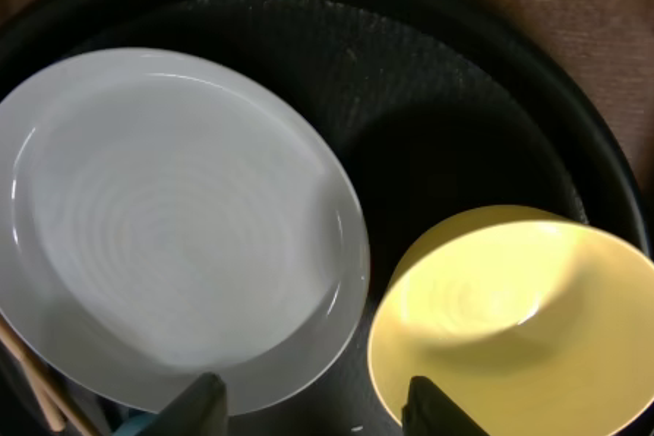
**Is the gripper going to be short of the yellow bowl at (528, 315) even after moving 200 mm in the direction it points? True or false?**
False

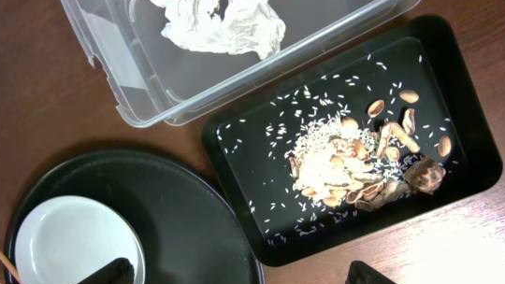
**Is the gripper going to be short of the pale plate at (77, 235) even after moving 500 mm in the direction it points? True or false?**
False

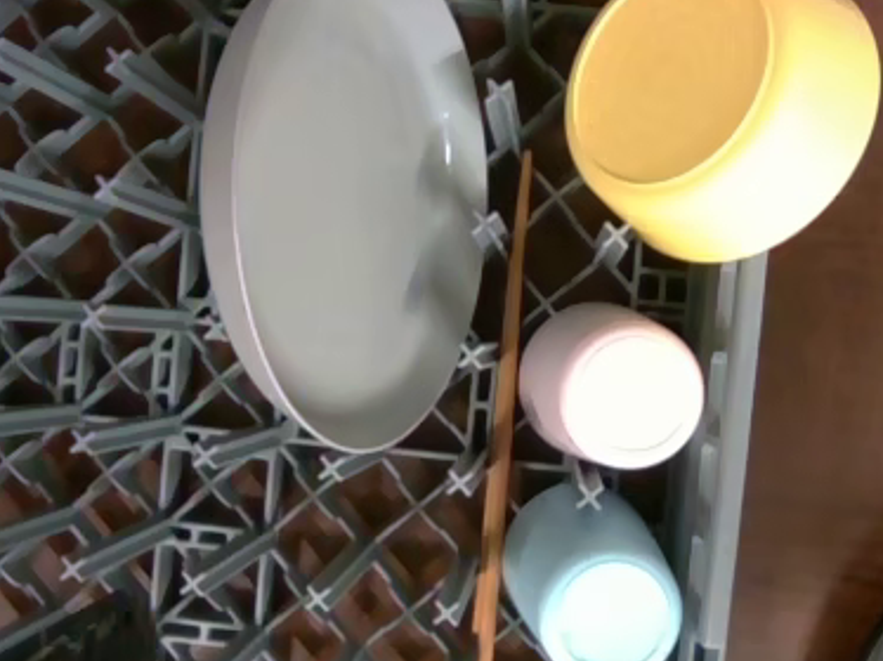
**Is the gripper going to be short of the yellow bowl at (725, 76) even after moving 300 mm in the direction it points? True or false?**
False

